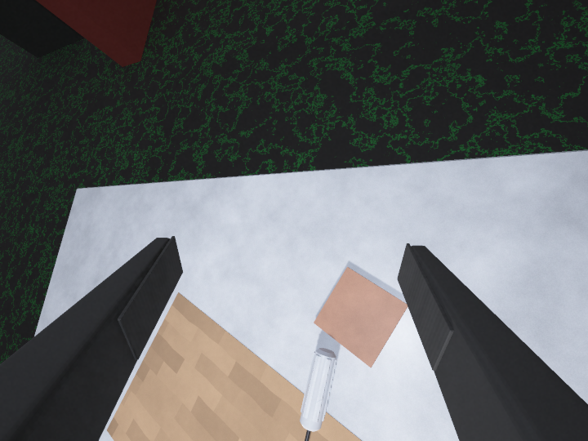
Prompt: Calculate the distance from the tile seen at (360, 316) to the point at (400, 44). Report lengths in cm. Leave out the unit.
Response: 121.0

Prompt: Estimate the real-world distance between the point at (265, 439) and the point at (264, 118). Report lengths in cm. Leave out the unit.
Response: 125.3

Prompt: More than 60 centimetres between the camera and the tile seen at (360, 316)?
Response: no

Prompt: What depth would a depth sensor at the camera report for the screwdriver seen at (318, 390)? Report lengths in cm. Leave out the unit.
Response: 27.9

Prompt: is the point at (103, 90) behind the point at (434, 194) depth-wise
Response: yes

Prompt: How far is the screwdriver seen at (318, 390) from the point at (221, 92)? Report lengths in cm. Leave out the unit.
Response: 152.1

